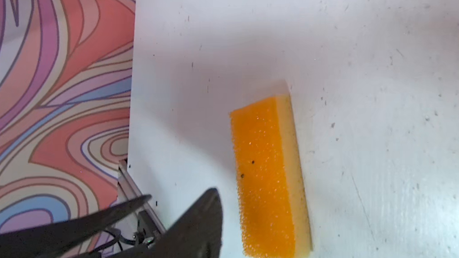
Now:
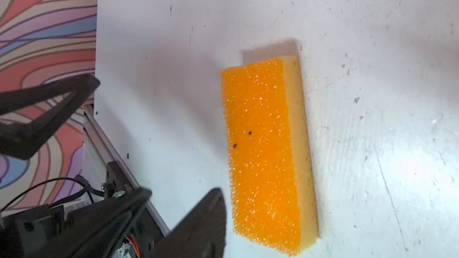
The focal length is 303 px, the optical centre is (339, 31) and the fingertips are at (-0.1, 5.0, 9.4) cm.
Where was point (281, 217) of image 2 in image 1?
[279, 232]
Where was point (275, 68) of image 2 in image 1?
[270, 104]
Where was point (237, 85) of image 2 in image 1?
[242, 122]
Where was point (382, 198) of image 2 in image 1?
[356, 207]
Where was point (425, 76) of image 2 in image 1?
[378, 100]
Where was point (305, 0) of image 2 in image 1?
[291, 48]
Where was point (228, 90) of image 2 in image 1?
[235, 128]
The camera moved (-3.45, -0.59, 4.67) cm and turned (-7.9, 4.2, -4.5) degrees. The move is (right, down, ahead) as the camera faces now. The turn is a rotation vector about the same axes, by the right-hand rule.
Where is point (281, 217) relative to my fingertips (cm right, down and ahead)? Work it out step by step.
In image 1: (279, 232)
Lens distortion: small, but non-square pixels can throw off triangulation
Depth: about 19.2 cm
Right of the camera: about -3.6 cm
Down from the camera: about 11.1 cm
Offset = (right, down, depth) - fingertips = (-3.6, 11.1, 19.2) - (-0.1, 5.0, 9.4) = (-3.5, 6.1, 9.8) cm
Is that point where the fingertips would close? no
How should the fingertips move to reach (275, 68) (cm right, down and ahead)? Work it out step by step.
In image 1: (270, 104)
Lens distortion: small
Without the rotation = (270, 104) rotated by (7.9, -4.2, 4.5) degrees = (244, 56)
Disparity in x = 244 - 275 = -31 px
Pixels from centre = 244 - 339 = -95 px
Depth = (focal length * move right - pixels from centre * move ahead) / disparity = (303 * (-3.45) - (-95) * 4.67) / (-31) = (-1045.35 - (-443.65)) / (-31) = -601.7 / (-31) = 19.4 cm
Right of the camera: about -4.1 cm
Down from the camera: about 2.2 cm
Offset = (right, down, depth) - fingertips = (-4.1, 2.2, 19.4) - (-0.1, 5.0, 9.4) = (-4.0, -2.8, 10.0) cm
Is that point where the fingertips would close? no
